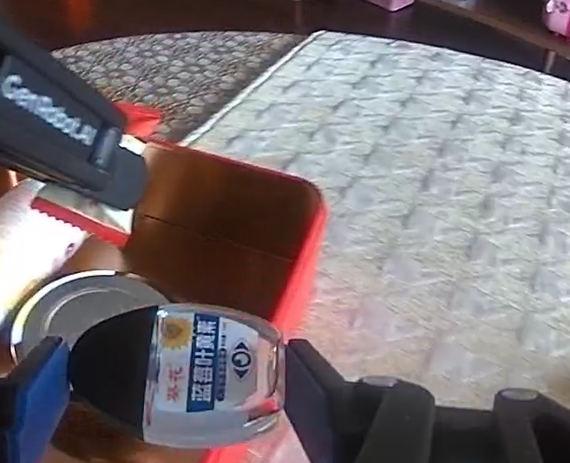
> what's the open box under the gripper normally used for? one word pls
Storage
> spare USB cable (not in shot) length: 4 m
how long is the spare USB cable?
The spare USB cable is 4 m long.
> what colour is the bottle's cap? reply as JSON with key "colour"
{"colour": "black"}
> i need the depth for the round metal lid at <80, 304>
0.262 metres
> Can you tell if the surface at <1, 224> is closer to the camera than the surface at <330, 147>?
yes
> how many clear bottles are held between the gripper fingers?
Just one
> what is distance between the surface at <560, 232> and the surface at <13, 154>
0.380 metres
